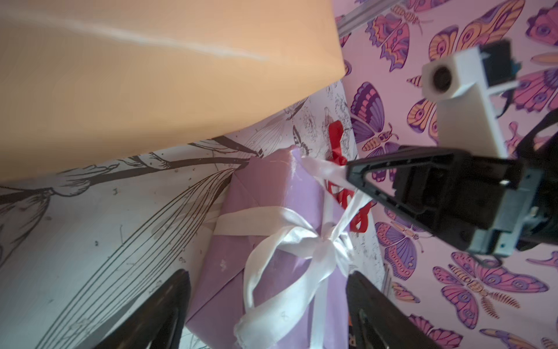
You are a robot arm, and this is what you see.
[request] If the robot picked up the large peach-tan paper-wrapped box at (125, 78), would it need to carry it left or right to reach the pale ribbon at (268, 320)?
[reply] right
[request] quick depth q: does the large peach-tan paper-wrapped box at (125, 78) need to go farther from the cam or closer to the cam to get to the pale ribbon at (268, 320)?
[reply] farther
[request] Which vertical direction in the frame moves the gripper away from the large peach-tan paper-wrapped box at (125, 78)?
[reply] down
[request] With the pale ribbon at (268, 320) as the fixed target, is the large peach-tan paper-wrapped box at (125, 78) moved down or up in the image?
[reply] down
